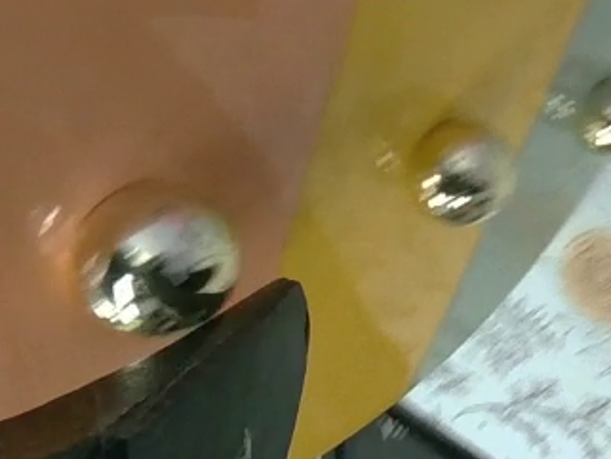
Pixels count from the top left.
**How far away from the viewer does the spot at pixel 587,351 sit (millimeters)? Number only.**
322

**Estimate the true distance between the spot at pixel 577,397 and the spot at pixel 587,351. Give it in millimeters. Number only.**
22

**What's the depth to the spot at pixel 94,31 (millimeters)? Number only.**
118

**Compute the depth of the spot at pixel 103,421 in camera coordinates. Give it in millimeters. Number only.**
90

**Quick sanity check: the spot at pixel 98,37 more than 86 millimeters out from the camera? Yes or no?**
yes

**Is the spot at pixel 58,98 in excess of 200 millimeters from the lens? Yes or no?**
no

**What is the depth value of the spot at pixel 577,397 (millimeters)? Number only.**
332

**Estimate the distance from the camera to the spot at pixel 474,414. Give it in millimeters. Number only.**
376

